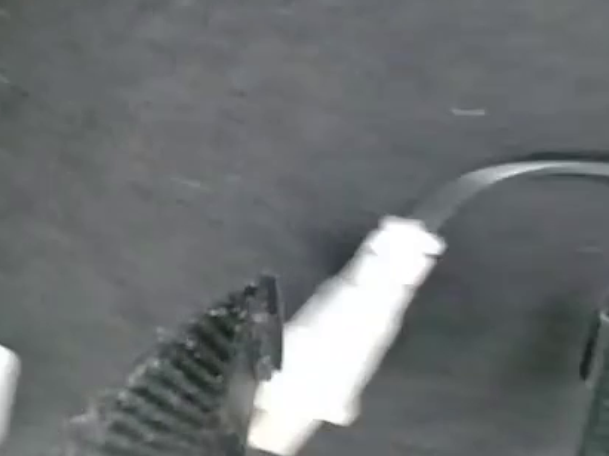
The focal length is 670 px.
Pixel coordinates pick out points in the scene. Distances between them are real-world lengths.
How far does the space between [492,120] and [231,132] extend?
0.158 feet

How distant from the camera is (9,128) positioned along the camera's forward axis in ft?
0.42

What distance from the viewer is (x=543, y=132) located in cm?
12.1

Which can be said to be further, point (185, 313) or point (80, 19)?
point (185, 313)

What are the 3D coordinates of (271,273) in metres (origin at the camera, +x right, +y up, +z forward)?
(-0.007, -0.009, 0.140)

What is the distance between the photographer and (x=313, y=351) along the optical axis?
12.8cm

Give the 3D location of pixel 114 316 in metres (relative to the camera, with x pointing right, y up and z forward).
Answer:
(-0.041, -0.019, 0.148)

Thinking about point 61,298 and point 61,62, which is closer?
point 61,62

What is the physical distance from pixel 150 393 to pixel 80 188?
0.171ft

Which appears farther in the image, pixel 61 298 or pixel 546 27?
pixel 61 298

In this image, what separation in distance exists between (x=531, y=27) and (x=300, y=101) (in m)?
0.04

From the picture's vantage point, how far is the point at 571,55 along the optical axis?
0.11m

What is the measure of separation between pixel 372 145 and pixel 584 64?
0.129ft

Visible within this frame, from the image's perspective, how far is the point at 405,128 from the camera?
4.82 inches

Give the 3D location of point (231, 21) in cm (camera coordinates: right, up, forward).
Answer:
(-1.2, 3.6, 11.6)

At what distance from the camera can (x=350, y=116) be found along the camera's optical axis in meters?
0.12

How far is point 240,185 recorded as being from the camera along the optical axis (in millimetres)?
131

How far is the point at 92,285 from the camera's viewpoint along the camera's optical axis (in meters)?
0.14

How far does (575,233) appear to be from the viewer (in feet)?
0.43

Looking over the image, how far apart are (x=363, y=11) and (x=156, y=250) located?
0.06 m
